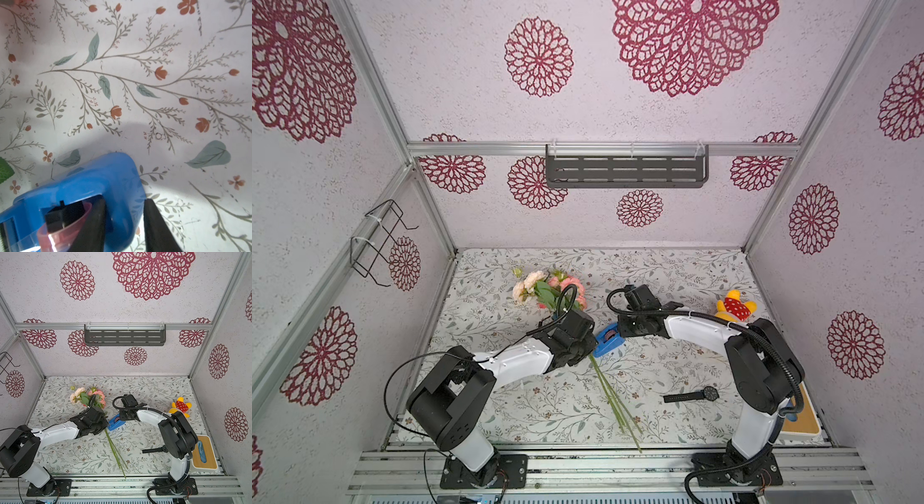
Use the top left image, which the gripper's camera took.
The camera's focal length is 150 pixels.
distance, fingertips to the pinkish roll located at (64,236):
38 millimetres.
